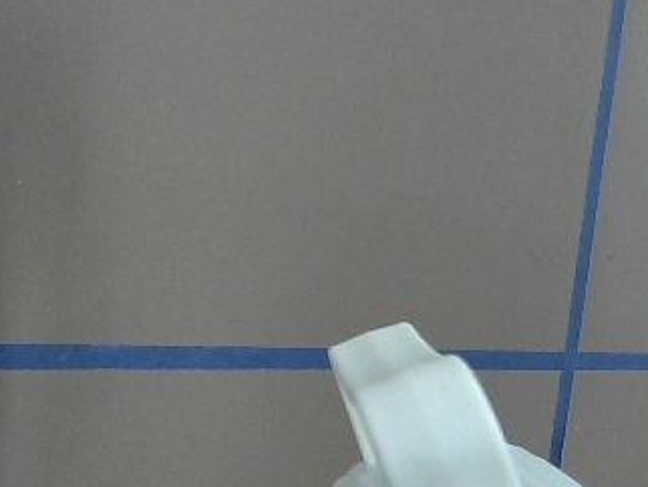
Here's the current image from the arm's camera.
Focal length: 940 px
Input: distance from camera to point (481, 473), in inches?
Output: Its depth is about 6.0 in.
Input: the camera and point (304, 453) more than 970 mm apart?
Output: no
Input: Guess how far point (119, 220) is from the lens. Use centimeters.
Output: Approximately 35.6 cm.
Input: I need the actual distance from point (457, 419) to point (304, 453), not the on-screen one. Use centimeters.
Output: 27.1 cm
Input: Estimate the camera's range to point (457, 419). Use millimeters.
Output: 156 mm.
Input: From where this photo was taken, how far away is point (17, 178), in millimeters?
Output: Estimated at 332 mm.
